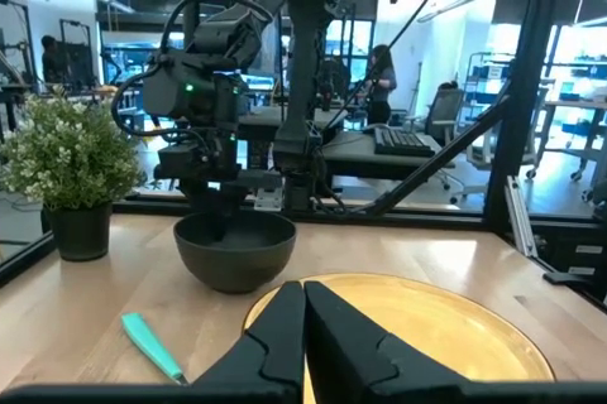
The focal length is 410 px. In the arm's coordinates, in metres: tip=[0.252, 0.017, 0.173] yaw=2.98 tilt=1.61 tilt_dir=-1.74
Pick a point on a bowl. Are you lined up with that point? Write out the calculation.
Bowl: at (232, 272)
Where the gripper would land if lowered straight down: below the picture
Error right in the picture ≈ -0.046 m
Error up in the picture ≈ 0.318 m
Picture right, in the arm's axes = (cos(yaw), sin(yaw)) = (cos(2.98), sin(2.98)) = (-0.987, 0.161)
Picture up, in the arm's axes = (-sin(yaw), cos(yaw)) = (-0.161, -0.987)
Move = error right × picture right + error up × picture up = -0.046 × (-0.987, 0.161) + 0.318 × (-0.161, -0.987) = (-0.006, -0.321) m
Goal = tip + move = (0.252, 0.017) + (-0.006, -0.321) = (0.246, -0.304) m
Distance to move = √((-0.006)² + (-0.321)²) = 0.321 m
Lined up (within 0.02 m)? 0.321 ≥ 0.02, so no
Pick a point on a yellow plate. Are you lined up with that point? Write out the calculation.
Yellow plate: at (439, 321)
Where the gripper would land if lowered straight down: below the picture
Error right in the picture ≈ 0.177 m
Error up in the picture ≈ 0.285 m
Picture right, in the arm's axes = (cos(yaw), sin(yaw)) = (cos(2.98), sin(2.98)) = (-0.987, 0.161)
Picture up, in the arm's axes = (-sin(yaw), cos(yaw)) = (-0.161, -0.987)
Move = error right × picture right + error up × picture up = 0.177 × (-0.987, 0.161) + 0.285 × (-0.161, -0.987) = (-0.221, -0.253) m
Goal = tip + move = (0.252, 0.017) + (-0.221, -0.253) = (0.031, -0.236) m
Distance to move = √((-0.221)² + (-0.253)²) = 0.336 m
Lined up (within 0.02 m)? 0.336 ≥ 0.02, so no
